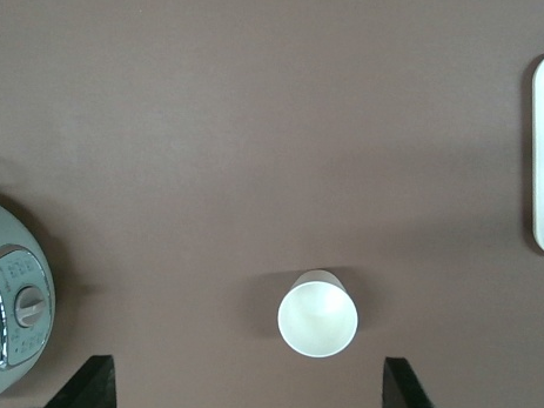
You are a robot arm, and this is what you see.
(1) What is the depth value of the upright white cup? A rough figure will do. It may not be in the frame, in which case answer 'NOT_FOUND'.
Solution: 47 cm
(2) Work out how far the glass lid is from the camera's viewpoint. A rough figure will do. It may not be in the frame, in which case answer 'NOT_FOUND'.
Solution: NOT_FOUND
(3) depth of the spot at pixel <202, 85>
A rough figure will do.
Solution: 50 cm
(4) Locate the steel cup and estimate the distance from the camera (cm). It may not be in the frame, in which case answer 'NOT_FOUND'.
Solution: NOT_FOUND
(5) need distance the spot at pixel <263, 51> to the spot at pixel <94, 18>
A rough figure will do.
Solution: 19 cm
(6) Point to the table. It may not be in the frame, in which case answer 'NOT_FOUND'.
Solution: <252, 77>
